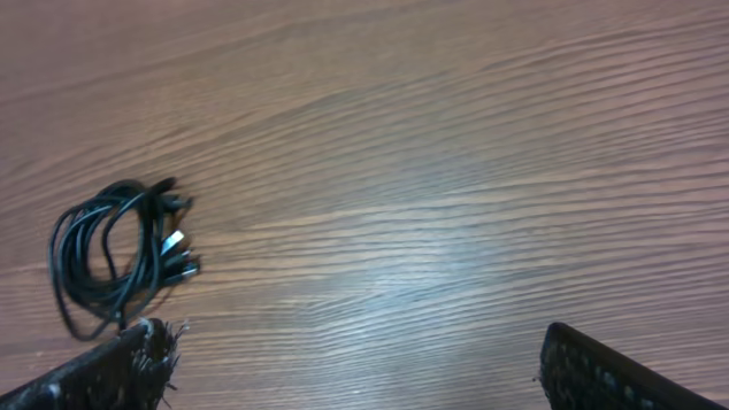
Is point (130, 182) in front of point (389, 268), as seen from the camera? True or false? false
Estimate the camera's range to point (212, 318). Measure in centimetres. 30.9
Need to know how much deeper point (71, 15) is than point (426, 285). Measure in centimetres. 18.0
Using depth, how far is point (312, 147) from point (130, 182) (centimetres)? 17.5
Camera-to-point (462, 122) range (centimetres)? 32.7
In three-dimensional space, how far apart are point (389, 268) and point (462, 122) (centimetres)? 14.3
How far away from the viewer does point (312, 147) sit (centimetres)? 34.5
